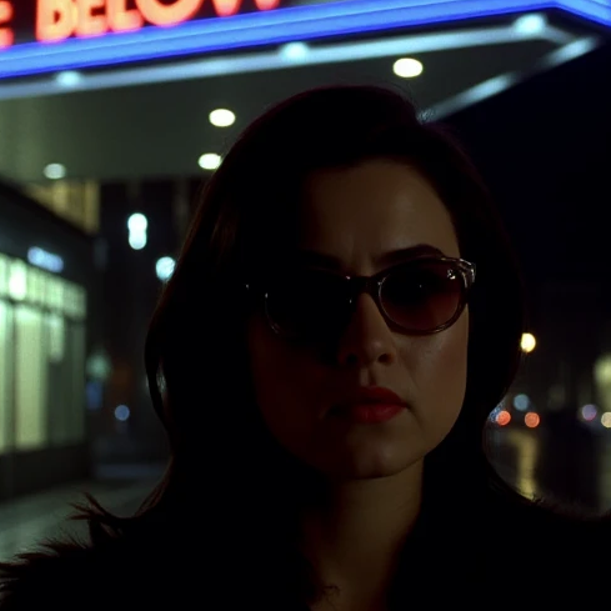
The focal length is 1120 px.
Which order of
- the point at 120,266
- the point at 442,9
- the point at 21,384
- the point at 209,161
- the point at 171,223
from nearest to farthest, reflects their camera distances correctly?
the point at 442,9 → the point at 209,161 → the point at 21,384 → the point at 171,223 → the point at 120,266

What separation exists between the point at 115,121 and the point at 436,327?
502 inches

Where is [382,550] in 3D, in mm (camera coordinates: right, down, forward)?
(118, 374, 1701)

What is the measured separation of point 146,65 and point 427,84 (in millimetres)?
3110

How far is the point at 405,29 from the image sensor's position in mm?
9952

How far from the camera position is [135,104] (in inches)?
507

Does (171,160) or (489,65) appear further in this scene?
(171,160)

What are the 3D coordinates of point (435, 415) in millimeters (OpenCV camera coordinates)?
(182, 154, 1570)

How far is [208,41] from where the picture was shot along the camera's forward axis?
10.5 meters

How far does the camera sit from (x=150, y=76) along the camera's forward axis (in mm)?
11254

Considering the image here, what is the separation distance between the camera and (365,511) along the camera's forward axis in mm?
1684

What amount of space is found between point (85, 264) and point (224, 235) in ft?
77.9

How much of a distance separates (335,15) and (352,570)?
352 inches

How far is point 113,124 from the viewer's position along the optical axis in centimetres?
1403

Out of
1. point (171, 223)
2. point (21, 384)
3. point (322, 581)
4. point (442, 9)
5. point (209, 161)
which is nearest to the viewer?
point (322, 581)

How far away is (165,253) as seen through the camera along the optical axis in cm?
3554

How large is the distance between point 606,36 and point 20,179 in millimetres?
11989

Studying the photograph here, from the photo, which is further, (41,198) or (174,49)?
(41,198)

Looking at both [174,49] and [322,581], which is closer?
[322,581]

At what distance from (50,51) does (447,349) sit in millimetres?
10155

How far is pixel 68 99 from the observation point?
12.5 meters

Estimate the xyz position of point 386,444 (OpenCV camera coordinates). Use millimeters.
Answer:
(109, 187, 1505)

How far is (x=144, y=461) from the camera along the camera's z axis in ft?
101
